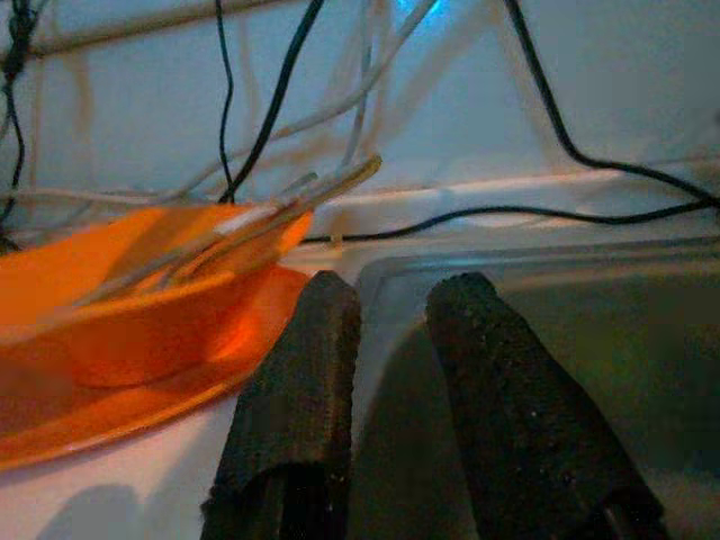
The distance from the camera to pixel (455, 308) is 0.088 metres.
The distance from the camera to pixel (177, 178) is 0.396 metres.
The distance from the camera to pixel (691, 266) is 0.255 metres.
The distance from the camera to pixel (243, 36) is 0.335 metres.
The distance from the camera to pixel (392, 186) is 0.364 metres.
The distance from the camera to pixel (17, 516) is 0.160 metres.
